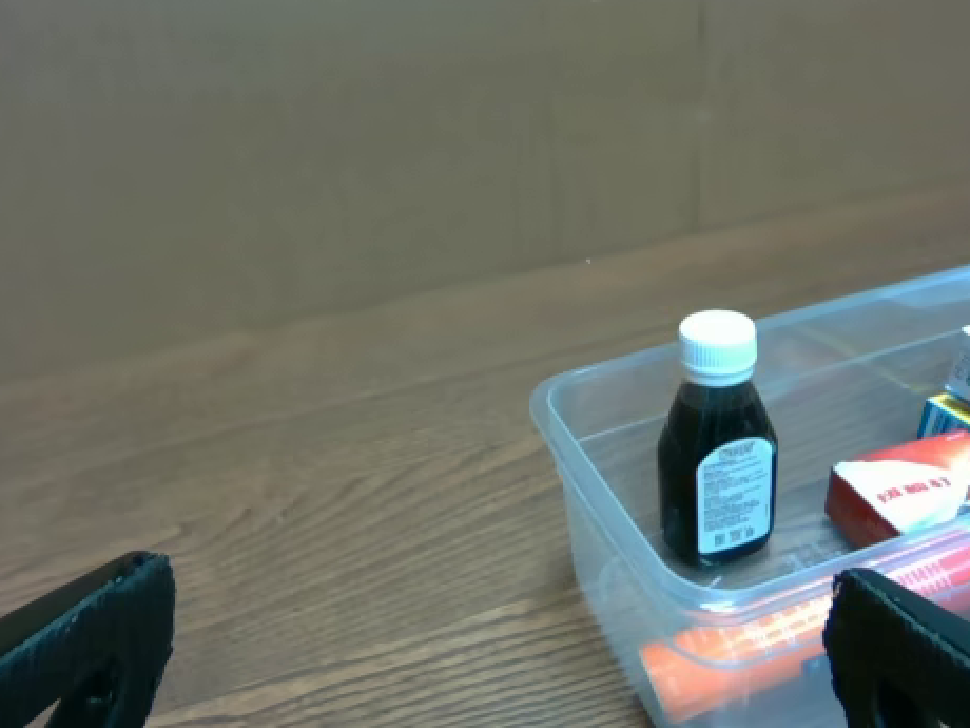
(1) For my lab report, what is the width of the white cap? (in mm) No need to be exact.
Solution: 28 millimeters
(2) How far apart are the white cap at (718, 334) and the red box at (933, 477) in real space, point to point? (in mm) No need to be exact.
Solution: 125 millimeters
(3) How far off is the red box at (933, 477) from whoever took this picture? (in mm) No need to be exact.
Solution: 298 millimeters
